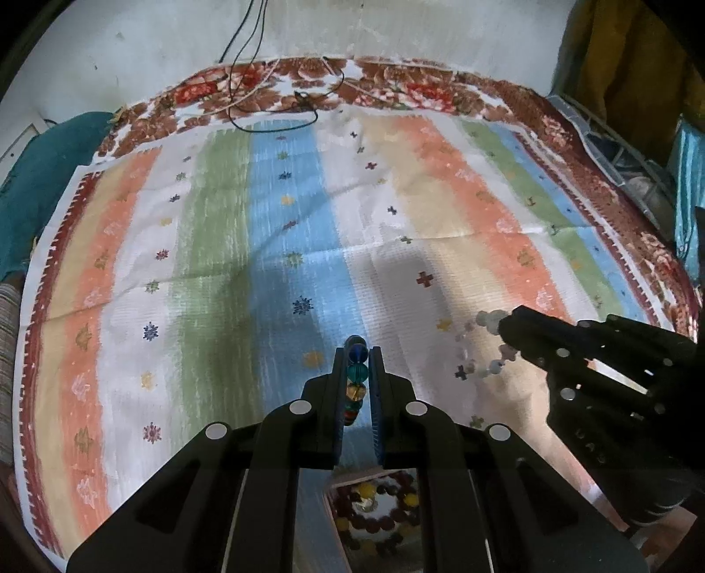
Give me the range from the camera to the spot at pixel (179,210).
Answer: ~0.337 metres
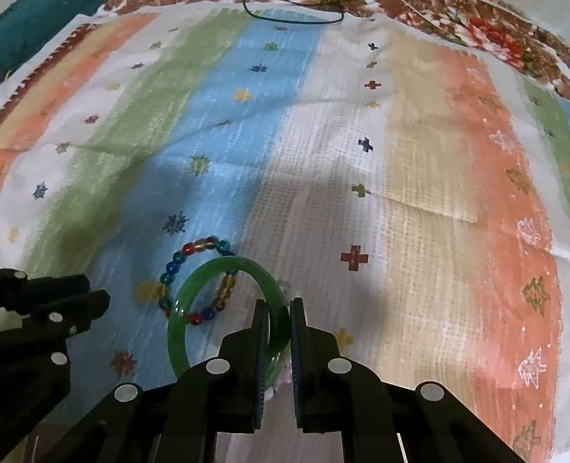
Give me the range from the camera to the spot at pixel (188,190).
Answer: ~0.243 metres
